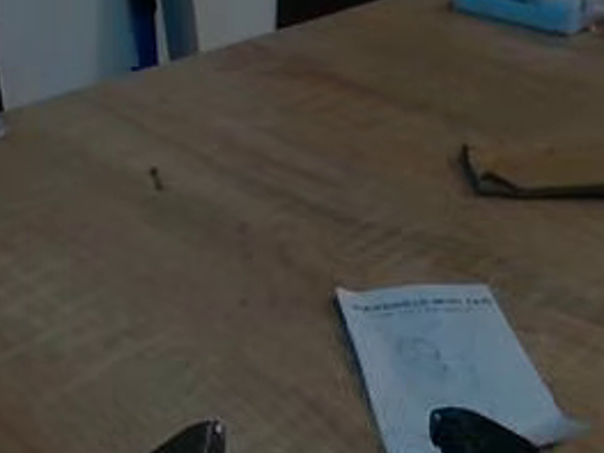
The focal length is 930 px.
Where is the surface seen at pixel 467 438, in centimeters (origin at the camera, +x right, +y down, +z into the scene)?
(1.7, 2.2, 9.8)

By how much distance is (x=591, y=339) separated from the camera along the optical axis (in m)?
0.34

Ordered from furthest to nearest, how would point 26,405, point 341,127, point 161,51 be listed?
point 161,51
point 341,127
point 26,405

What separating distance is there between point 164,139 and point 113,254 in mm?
108

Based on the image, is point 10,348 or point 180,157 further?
point 180,157

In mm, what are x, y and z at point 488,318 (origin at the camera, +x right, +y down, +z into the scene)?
(68, 34, 346)

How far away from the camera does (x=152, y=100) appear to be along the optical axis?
20.10 inches

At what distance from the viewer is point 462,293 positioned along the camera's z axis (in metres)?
0.36

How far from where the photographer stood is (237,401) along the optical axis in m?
0.30

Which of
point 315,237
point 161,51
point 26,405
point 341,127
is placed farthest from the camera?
point 161,51

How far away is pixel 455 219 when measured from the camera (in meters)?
0.41

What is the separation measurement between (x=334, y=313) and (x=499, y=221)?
0.10 metres

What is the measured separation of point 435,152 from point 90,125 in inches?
6.83

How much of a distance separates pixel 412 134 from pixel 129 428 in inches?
10.05

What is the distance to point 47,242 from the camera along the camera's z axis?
37.9 centimetres

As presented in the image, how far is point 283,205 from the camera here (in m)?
0.42

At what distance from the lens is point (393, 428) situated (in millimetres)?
292

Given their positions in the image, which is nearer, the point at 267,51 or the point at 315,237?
the point at 315,237

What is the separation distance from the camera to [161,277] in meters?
0.36

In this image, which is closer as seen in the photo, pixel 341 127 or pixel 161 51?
pixel 341 127

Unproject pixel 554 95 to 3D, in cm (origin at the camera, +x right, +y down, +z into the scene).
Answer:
(14.5, -7.4, 55.7)

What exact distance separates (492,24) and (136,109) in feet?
0.99

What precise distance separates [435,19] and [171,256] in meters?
0.37
